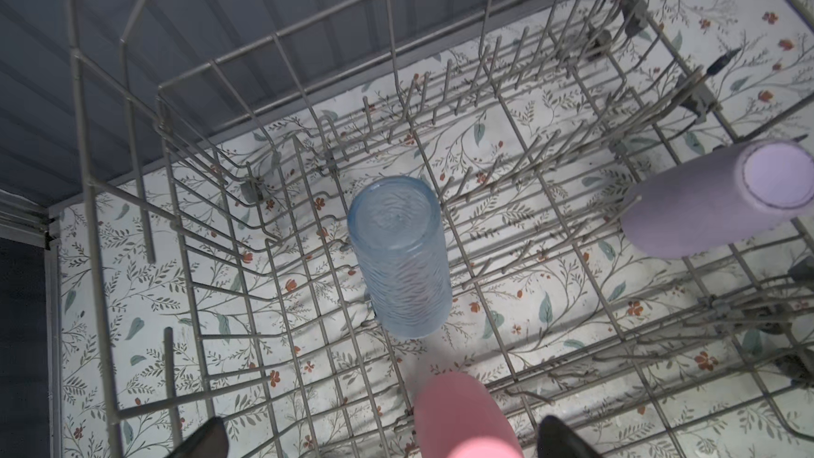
Question: If the gripper were lined up over the lavender tumbler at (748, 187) but meant to reach the blue cup, which way should it shift in the image, left or right?
[A] left [B] right
Answer: A

Question: Cutting the print down the middle and keeping only the right piece, would you still have most of the lavender tumbler?
[A] no [B] yes
Answer: B

